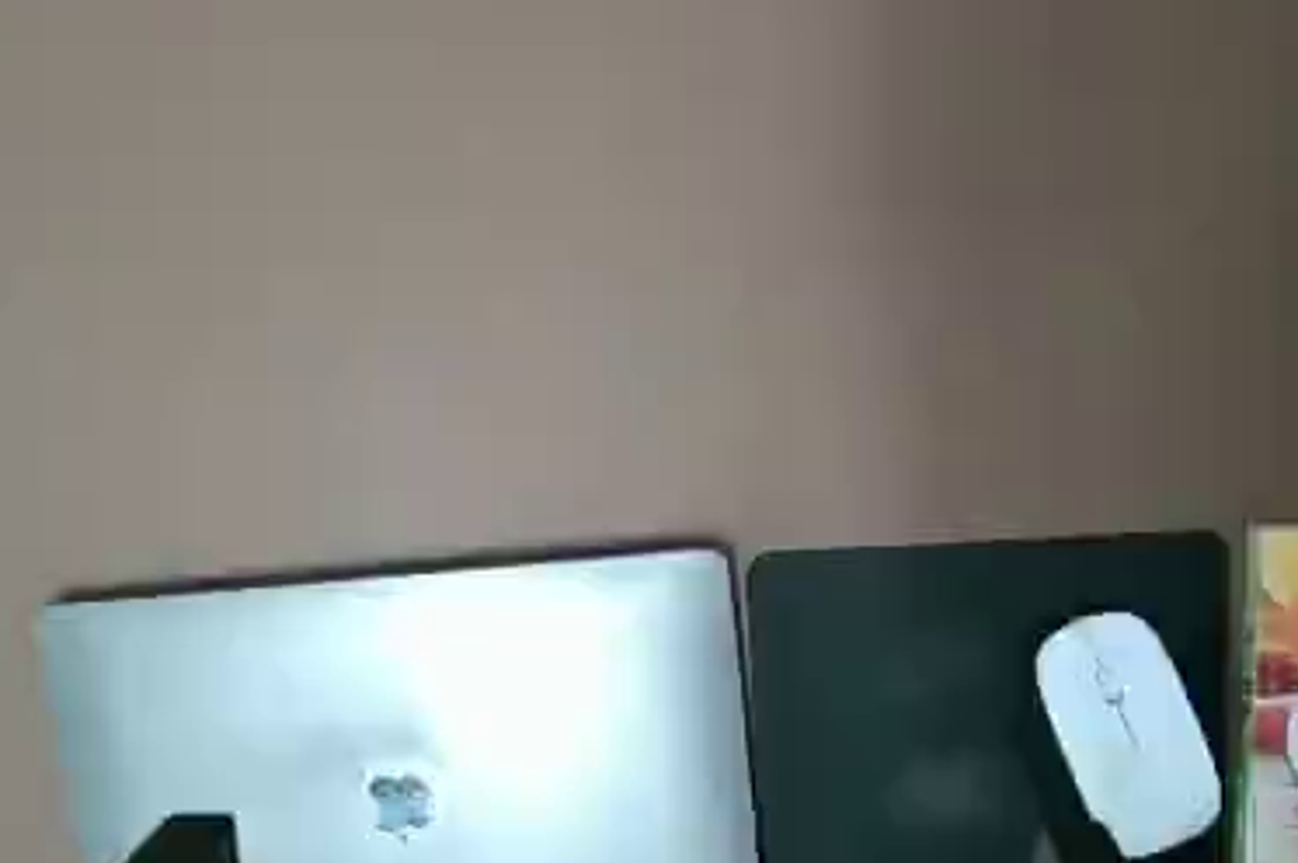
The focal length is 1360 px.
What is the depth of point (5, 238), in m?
0.571
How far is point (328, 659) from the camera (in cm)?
59.0
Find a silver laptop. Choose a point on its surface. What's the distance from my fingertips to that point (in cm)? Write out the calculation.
Where the fingertips would meet: at (648, 836), depth ~ 15.6 cm
Silver laptop: at (478, 770), depth ~ 59.6 cm
Forward = object depth - fingertip depth = 59.6 - 15.6 = 44.0 cm
Right of the fingertips ~ -9.8 cm
Down from the fingertips ~ 11.4 cm
Straight-line distance = sqrt(forward**2 + right**2 + down**2) = sqrt(44.0**2 + (-9.8)**2 + 11.4**2) = 46.5 cm
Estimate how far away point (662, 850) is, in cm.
60.2
